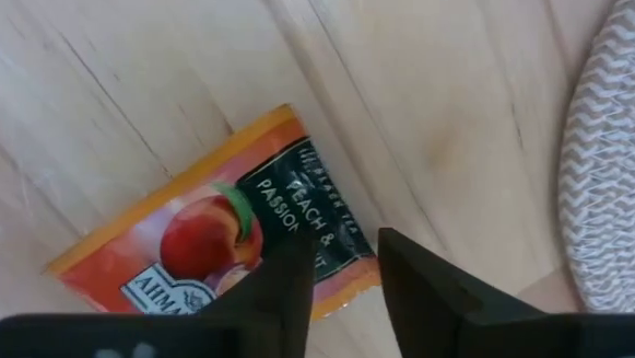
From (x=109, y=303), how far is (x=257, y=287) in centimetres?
5.8

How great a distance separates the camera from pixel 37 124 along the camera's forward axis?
3.41 inches

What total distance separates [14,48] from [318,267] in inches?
3.72

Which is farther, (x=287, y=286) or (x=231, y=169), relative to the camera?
(x=231, y=169)

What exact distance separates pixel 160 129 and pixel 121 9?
0.029m

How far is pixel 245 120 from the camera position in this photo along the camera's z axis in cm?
9.4

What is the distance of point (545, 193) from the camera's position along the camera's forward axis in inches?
4.55

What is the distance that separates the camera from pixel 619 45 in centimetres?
10.1

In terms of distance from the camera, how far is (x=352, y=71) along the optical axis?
0.095 m

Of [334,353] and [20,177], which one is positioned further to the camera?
[334,353]

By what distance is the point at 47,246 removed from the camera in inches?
3.75

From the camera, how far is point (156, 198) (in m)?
0.094

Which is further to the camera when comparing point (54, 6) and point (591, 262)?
point (591, 262)

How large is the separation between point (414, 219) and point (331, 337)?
0.048m

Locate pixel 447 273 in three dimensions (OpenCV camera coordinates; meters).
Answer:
(0.027, 0.020, 0.075)

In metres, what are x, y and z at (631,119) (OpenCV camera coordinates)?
(0.093, -0.018, 0.106)

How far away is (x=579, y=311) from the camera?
131mm

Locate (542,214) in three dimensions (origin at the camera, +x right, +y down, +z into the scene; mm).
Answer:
(74, 12, 118)

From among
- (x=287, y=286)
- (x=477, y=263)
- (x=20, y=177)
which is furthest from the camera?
(x=477, y=263)

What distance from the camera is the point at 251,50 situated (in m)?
0.090

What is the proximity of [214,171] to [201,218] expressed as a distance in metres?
0.014

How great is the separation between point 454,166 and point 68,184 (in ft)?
0.355

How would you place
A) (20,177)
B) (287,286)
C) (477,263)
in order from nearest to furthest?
1. (287,286)
2. (20,177)
3. (477,263)
